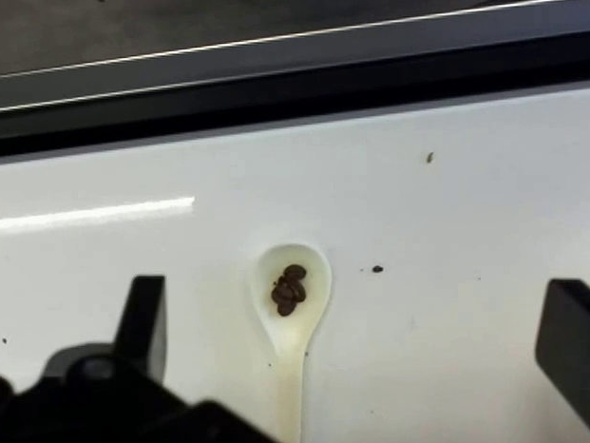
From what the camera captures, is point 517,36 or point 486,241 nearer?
point 486,241

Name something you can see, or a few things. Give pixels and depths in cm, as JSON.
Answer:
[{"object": "spoon", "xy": [293, 342], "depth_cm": 32.6}]

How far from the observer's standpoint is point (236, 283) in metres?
0.325

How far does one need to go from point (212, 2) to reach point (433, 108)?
0.893 m

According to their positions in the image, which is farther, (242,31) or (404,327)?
(242,31)

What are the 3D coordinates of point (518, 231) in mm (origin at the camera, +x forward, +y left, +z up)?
(330, -100, -5)

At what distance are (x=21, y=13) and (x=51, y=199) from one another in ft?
3.055

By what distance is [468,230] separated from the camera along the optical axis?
0.328 metres

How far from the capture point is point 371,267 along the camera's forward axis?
1.077ft

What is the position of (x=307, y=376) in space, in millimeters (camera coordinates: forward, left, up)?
(337, -5, -75)

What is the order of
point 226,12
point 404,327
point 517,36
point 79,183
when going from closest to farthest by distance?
1. point 79,183
2. point 404,327
3. point 517,36
4. point 226,12

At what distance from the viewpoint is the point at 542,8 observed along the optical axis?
0.364 meters

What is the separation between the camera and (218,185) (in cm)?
31.6

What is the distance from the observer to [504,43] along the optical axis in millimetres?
362

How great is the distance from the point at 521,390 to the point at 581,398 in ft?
0.690

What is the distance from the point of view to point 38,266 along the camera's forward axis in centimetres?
31.6

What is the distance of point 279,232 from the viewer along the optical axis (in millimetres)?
322

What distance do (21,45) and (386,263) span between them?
3.237 feet
